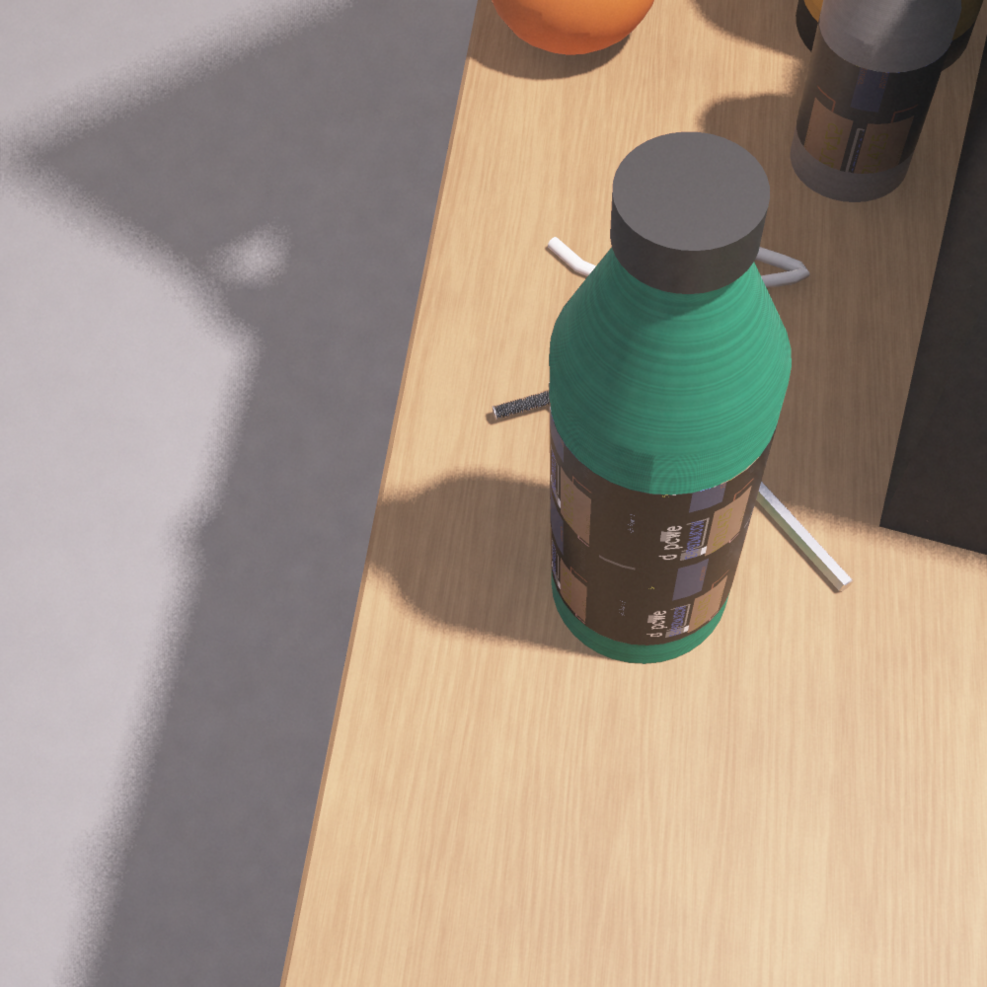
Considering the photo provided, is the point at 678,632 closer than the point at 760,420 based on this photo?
No

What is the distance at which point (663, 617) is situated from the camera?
0.356m

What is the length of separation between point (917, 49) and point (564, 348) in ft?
0.666

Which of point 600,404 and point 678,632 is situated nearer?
point 600,404

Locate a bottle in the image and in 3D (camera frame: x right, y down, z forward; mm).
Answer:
[663,402], at (36, -19, 271)

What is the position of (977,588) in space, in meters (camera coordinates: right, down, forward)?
(0.148, 0.029, 0.394)

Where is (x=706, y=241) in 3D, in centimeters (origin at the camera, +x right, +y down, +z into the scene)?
(4.0, -4.7, 24.0)

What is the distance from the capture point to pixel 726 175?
0.812 feet

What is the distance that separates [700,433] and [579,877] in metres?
0.146

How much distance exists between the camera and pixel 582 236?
468 millimetres

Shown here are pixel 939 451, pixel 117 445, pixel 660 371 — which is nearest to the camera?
pixel 660 371

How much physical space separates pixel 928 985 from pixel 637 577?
5.23 inches

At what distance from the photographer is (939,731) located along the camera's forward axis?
0.373 m

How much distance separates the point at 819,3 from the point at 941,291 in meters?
0.144

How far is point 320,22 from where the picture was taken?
1.644m

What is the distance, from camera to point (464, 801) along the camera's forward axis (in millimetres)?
369

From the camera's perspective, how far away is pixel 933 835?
358 millimetres

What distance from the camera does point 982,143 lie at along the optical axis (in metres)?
0.410
